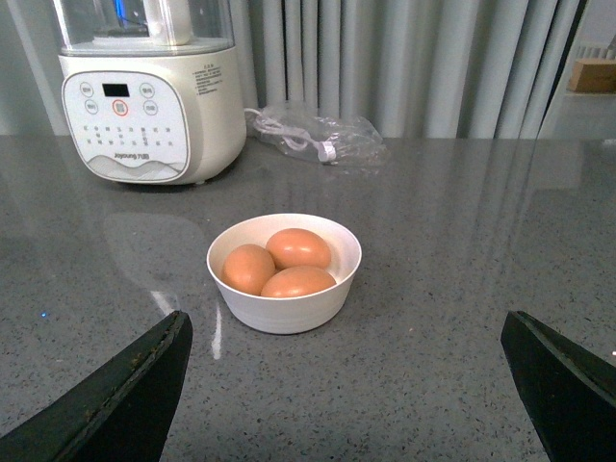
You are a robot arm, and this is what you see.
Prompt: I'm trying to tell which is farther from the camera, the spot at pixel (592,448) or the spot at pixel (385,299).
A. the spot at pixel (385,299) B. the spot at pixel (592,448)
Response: A

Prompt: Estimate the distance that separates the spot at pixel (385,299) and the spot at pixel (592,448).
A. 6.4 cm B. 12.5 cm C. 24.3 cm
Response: C

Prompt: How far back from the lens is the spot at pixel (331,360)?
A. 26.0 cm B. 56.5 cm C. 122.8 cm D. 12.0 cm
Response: A

